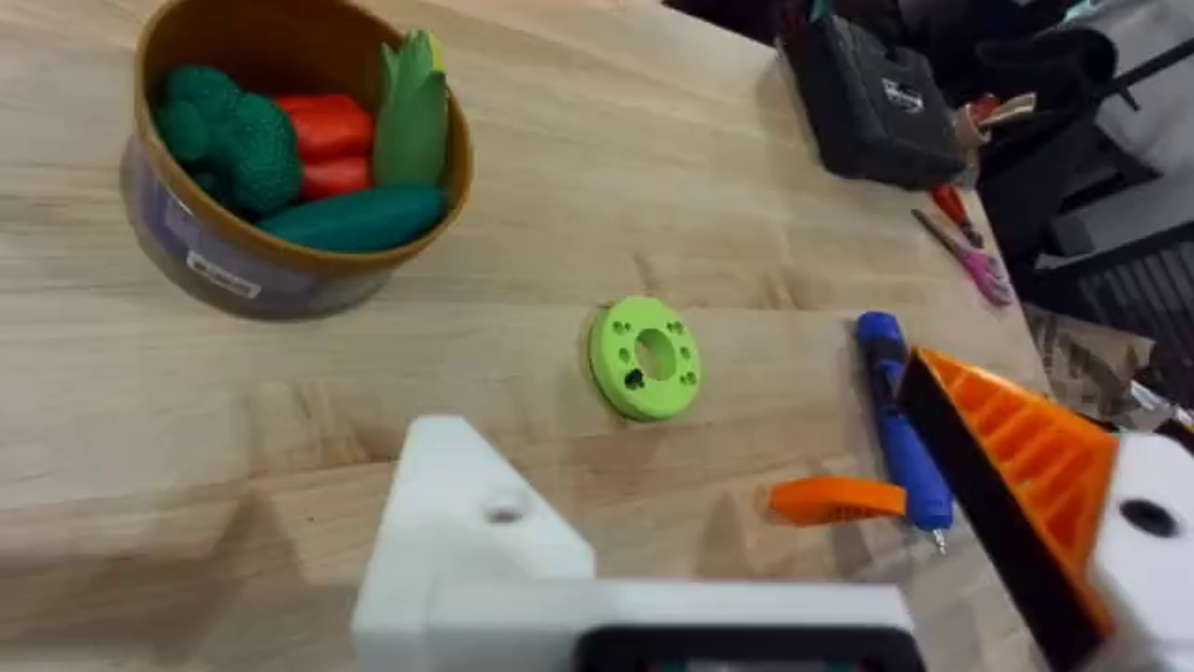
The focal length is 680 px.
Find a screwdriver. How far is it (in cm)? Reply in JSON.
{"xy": [926, 503], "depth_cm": 58.8}
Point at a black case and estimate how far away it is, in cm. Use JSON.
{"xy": [877, 109], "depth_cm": 72.7}
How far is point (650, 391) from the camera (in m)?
0.459
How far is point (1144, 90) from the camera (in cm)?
175.9
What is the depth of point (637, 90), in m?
0.593
